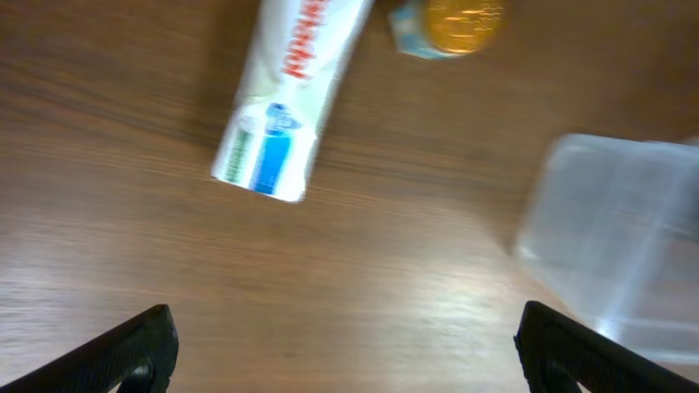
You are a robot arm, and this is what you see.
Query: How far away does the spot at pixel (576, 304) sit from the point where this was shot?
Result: About 21.8 cm
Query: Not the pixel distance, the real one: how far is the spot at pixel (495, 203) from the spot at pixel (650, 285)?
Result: About 20.6 cm
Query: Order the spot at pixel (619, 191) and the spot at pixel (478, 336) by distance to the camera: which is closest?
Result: The spot at pixel (619, 191)
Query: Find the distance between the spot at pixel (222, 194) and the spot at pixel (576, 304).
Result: About 23.4 cm
